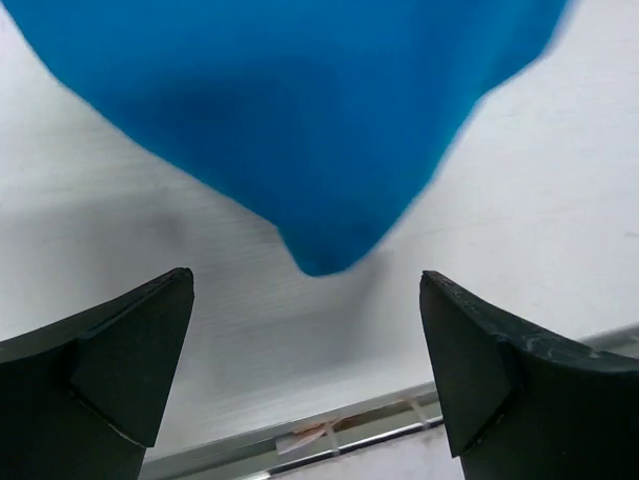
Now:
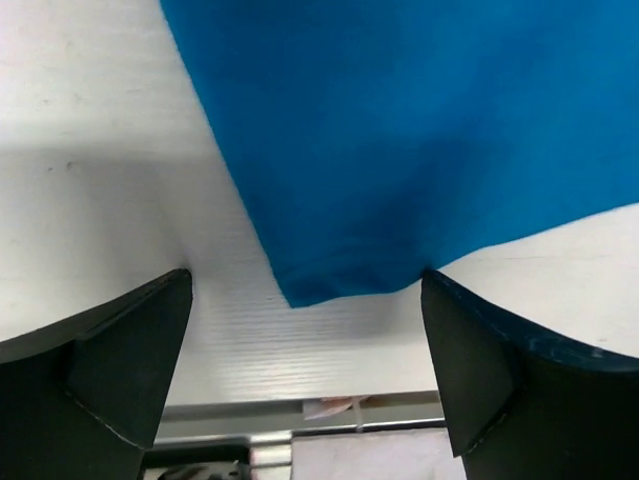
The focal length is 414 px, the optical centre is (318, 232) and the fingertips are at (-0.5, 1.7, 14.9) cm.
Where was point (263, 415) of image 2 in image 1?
[235, 462]
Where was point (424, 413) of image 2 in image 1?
[400, 422]
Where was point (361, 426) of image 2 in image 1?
[337, 450]
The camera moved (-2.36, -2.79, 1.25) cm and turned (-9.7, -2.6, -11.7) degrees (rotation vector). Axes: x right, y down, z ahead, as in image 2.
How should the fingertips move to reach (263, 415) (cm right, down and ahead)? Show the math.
In image 1: (235, 462)
Lens distortion: small
Corrected for the turn = (235, 462) rotated by (9.7, 2.6, 11.7) degrees = (225, 359)
Parallax in y = 359 − 415 = -56 px
Pixels from centre = 359 − 232 = 127 px
Depth = (focal length × move down − pixels from centre × move ahead) ÷ parallax = (414 × (-2.79) − 127 × 1.25) ÷ (-56) = (-1155.06 − 158.75) ÷ (-56) = -1313.81 ÷ (-56) = 23.5 cm
Right of the camera = (x − centre x) × depth ÷ focal length = (263 − 318) × 23.5 ÷ 414 = -3.1 cm
Down from the camera = (y − centre y) × depth ÷ focal length = (415 − 232) × 23.5 ÷ 414 = 10.4 cm
From the fingertips = (right, down, depth) − fingertips = (-3.1, 10.4, 23.5) − (-0.5, 1.7, 14.9) = (-2.6, 8.7, 8.6) cm
If I closed now, would that point be between the fingertips? no
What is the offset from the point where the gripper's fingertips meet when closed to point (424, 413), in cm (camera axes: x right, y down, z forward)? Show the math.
In image 1: (400, 422)
Lens distortion: small
Corrected for the turn = (400, 422) rotated by (9.7, 2.6, 11.7) degrees = (383, 358)
Parallax in y = 358 − 413 = -55 px
Pixels from centre = 358 − 232 = 126 px
Depth = (focal length × move down − pixels from centre × move ahead) ÷ parallax = (414 × (-2.79) − 126 × 1.25) ÷ (-55) = (-1155.06 − 157.5) ÷ (-55) = -1312.56 ÷ (-55) = 23.9 cm
Right of the camera = (x − centre x) × depth ÷ focal length = (424 − 318) × 23.9 ÷ 414 = 6.1 cm
Down from the camera = (y − centre y) × depth ÷ focal length = (413 − 232) × 23.9 ÷ 414 = 10.4 cm
From the fingertips = (right, down, depth) − fingertips = (6.1, 10.4, 23.9) − (-0.5, 1.7, 14.9) = (6.6, 8.7, 9.0) cm
If I closed now, would that point be between the fingertips? no
